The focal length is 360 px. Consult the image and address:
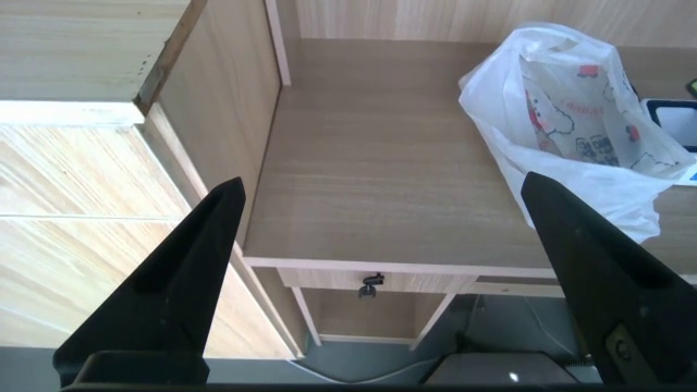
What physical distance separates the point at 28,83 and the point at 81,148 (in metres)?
0.048

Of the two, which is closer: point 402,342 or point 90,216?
point 90,216

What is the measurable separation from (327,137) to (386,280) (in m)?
0.226

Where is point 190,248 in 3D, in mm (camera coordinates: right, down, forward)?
(-39, 12, 94)

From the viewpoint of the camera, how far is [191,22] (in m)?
0.292

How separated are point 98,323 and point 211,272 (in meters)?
0.032

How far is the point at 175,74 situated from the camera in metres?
0.269

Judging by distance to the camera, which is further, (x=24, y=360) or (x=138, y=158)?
(x=24, y=360)

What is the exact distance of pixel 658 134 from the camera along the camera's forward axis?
0.446 metres

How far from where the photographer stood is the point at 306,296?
2.298ft

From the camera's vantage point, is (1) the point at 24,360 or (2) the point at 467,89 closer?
(2) the point at 467,89

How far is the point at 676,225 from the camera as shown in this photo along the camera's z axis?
46.6 cm

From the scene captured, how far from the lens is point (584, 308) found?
95 mm

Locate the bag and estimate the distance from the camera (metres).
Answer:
(566,108), 0.573 metres

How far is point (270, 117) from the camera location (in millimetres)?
557

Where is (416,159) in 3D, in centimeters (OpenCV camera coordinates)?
(10.8, -6.4, 52.8)

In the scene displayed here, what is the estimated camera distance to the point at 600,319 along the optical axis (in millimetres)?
88

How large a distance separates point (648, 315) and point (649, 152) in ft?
1.653
